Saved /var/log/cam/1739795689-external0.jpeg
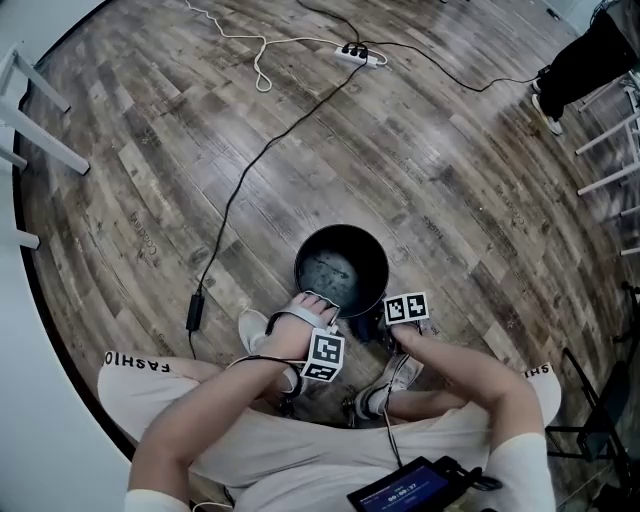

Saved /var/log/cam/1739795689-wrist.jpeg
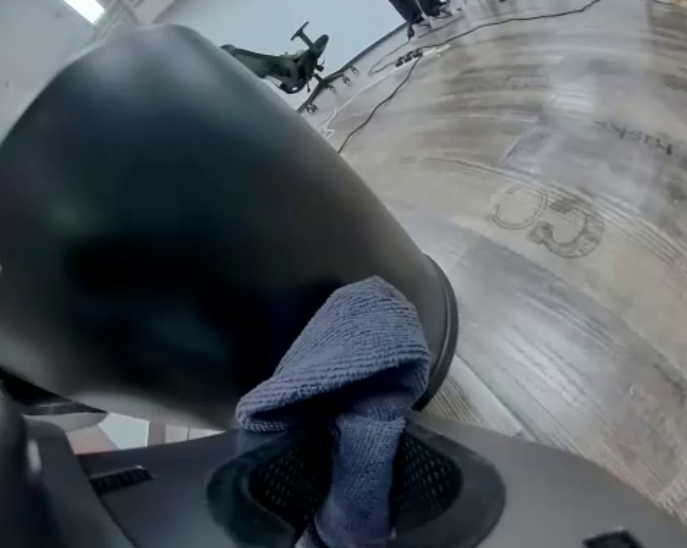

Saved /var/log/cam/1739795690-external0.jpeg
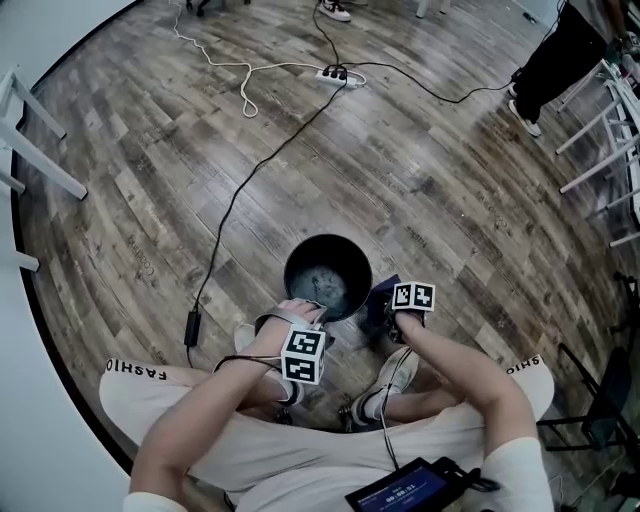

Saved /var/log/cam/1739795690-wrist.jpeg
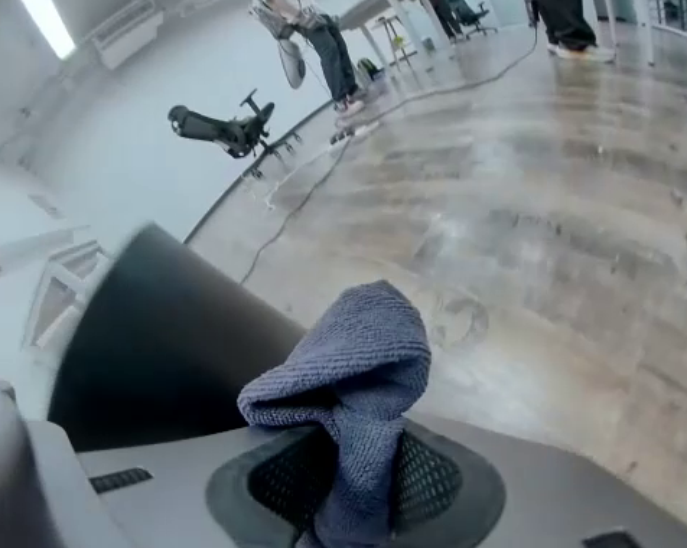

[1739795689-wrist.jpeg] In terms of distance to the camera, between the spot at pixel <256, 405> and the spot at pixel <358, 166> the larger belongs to the spot at pixel <358, 166>.
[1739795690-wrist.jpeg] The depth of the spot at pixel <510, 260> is 225 millimeters.
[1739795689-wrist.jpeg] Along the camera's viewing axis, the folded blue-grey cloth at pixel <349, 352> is 69 millimeters out.
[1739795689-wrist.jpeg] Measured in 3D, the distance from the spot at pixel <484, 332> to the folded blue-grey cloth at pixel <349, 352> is 143 millimeters.
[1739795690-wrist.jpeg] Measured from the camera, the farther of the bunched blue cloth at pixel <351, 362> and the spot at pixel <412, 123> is the spot at pixel <412, 123>.
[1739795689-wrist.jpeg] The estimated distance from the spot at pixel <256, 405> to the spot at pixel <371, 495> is 66 millimeters.
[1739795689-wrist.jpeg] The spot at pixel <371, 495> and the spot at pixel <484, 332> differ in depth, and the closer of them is the spot at pixel <371, 495>.
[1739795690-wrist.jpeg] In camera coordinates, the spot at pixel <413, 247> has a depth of 331 millimeters.
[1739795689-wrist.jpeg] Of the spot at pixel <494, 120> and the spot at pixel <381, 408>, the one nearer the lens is the spot at pixel <381, 408>.
